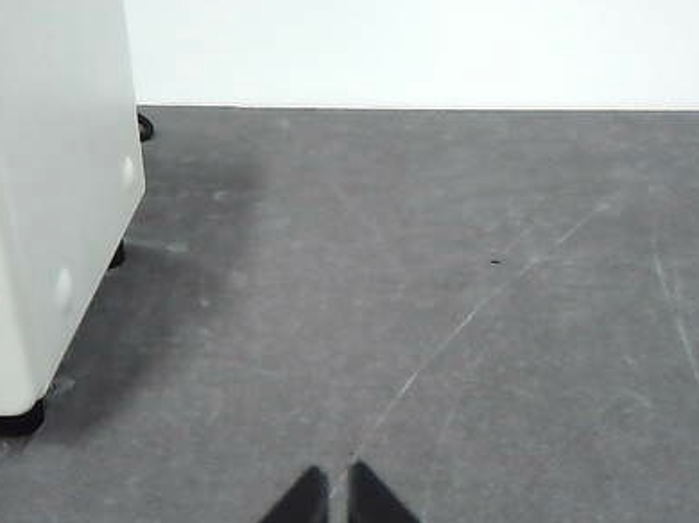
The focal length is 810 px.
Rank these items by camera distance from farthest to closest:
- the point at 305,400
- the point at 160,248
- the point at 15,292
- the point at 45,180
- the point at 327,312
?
the point at 160,248
the point at 327,312
the point at 305,400
the point at 45,180
the point at 15,292

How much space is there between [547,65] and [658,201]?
8.13 inches

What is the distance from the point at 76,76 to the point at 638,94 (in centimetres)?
54.2

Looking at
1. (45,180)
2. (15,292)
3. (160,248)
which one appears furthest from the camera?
(160,248)

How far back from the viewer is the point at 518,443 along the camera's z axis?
0.332 metres

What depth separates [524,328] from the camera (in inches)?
16.18

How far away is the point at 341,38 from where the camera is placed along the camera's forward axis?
702mm

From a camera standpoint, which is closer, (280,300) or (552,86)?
(280,300)

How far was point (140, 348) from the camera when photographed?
385mm

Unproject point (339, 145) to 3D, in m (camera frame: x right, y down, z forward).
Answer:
(-0.008, -0.092, 0.644)

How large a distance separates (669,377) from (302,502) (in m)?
0.314

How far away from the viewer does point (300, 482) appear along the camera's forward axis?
0.363 ft

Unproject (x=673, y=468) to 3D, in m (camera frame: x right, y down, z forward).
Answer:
(0.129, 0.083, 0.323)

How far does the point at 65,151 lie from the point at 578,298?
0.893 ft

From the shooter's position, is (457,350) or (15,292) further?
(457,350)

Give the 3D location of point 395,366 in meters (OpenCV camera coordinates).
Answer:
(0.022, 0.049, 0.378)

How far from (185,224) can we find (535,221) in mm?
225

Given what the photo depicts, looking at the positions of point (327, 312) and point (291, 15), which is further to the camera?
point (291, 15)

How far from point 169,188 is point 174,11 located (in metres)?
0.208

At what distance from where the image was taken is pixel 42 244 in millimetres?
299

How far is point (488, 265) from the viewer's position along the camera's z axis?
0.470 m

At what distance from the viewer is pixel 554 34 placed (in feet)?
2.306

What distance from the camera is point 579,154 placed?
636 millimetres
